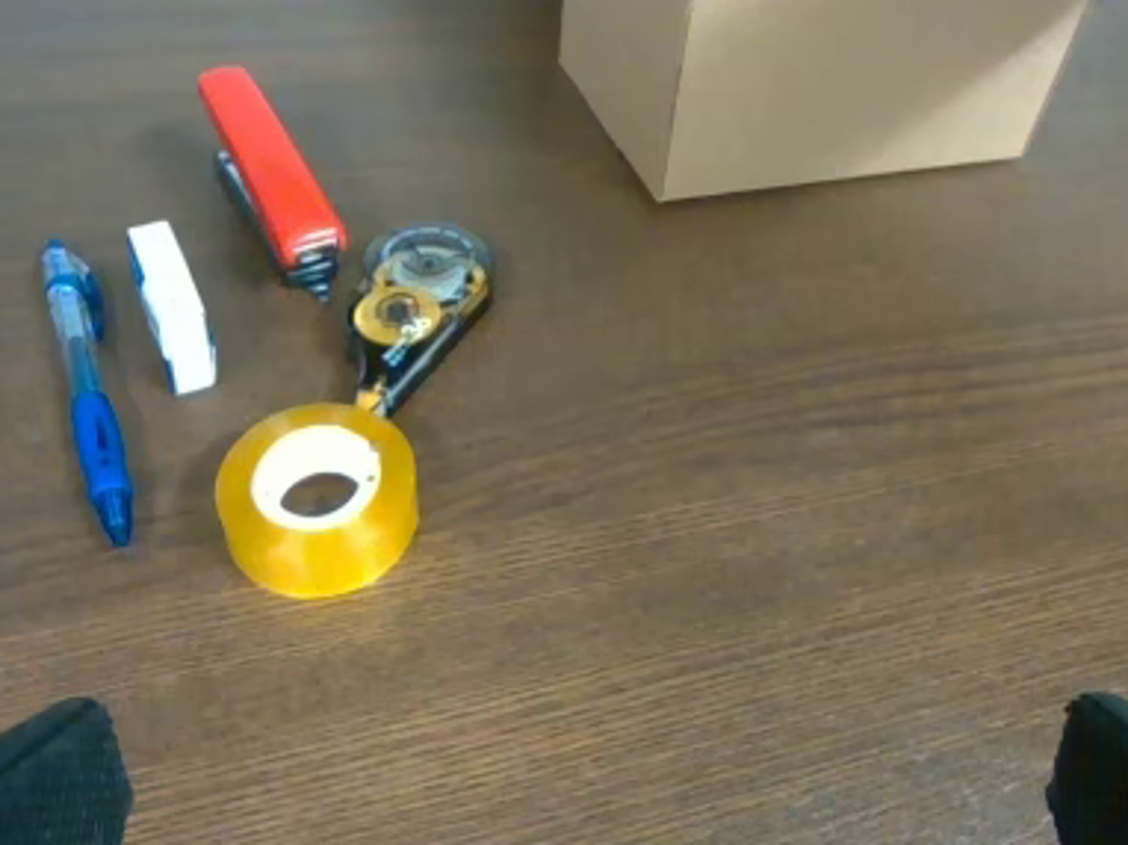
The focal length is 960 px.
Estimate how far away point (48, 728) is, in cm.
8.4
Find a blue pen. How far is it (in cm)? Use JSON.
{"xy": [78, 314], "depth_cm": 31.3}
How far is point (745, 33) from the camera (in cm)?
35.8
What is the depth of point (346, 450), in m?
0.27
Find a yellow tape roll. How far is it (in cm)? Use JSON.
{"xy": [308, 553], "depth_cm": 25.0}
